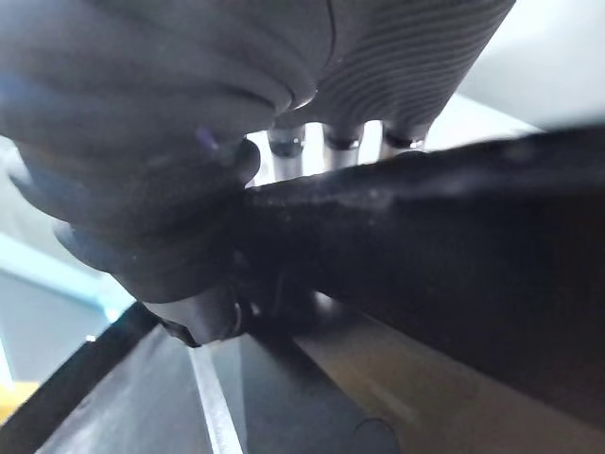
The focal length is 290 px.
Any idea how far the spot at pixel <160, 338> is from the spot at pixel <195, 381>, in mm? Approx. 34 mm
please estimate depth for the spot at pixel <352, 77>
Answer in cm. Approx. 6.4 cm
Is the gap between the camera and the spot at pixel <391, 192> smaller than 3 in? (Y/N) Y
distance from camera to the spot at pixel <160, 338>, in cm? Approx. 12.3 cm
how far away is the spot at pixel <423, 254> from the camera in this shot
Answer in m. Approx. 0.061 m
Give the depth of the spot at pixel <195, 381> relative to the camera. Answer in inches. Approx. 3.9 in
